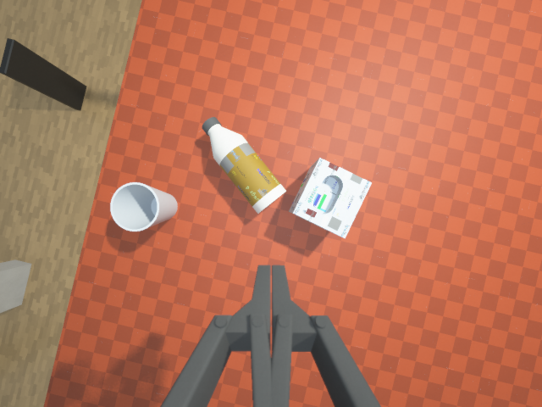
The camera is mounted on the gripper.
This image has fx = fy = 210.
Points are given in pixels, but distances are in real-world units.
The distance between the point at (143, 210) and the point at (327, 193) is 31.0 centimeters.
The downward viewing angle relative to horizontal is 89 deg.
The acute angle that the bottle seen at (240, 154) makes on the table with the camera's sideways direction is 51 deg.
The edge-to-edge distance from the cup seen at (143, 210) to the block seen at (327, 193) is 19.3 centimeters.
